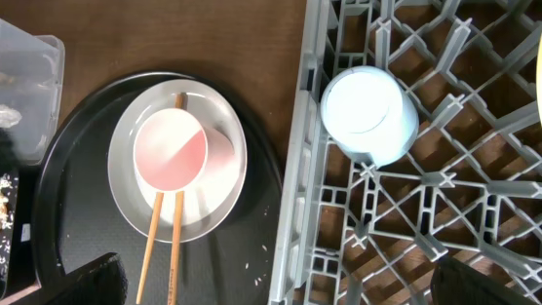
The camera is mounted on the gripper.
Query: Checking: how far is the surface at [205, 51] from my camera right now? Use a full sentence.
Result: The camera depth at the surface at [205, 51] is 39.2 cm.
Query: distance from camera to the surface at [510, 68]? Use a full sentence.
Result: The surface at [510, 68] sits 26.7 cm from the camera.
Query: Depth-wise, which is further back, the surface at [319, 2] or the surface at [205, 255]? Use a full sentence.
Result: In terms of distance to the camera, between the surface at [319, 2] and the surface at [205, 255] the larger belongs to the surface at [205, 255].
